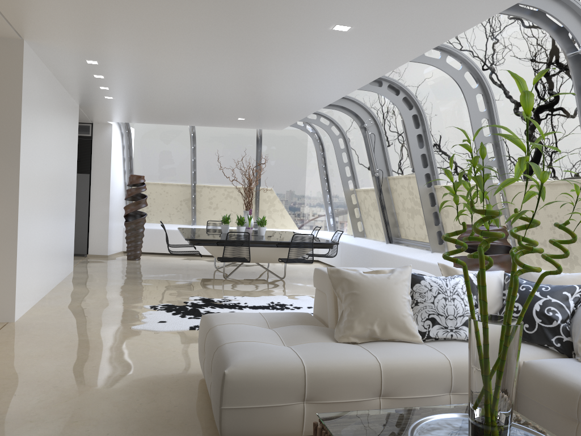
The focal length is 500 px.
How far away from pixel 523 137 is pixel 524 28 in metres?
1.25

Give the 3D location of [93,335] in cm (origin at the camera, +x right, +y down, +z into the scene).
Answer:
(-189, 113, 485)

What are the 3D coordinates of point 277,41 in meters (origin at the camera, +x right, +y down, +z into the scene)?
(-0.12, -1.69, 4.80)

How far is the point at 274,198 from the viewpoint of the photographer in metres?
12.2

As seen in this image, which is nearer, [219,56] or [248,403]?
[248,403]

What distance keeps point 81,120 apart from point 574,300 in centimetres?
981

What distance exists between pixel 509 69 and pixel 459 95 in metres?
1.01

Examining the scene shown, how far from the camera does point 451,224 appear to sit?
288 inches

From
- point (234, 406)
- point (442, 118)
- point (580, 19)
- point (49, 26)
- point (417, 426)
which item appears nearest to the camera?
point (417, 426)

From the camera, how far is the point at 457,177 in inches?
276

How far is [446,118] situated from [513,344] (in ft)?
18.0

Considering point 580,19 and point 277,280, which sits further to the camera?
point 277,280

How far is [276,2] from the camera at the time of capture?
3881mm

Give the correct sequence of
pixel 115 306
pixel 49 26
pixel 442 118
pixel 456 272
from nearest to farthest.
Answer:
pixel 456 272
pixel 49 26
pixel 115 306
pixel 442 118

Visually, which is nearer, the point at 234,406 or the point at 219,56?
the point at 234,406

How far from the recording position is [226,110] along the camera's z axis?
8.64 m

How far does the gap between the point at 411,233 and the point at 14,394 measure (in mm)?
6612

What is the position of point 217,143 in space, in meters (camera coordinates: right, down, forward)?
(-1.72, -1.76, 11.88)

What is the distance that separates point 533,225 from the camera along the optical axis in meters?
2.04

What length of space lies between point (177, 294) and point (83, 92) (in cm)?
343

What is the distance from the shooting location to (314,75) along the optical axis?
602cm

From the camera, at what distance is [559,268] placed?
6.12 feet

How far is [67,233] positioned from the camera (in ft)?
26.9
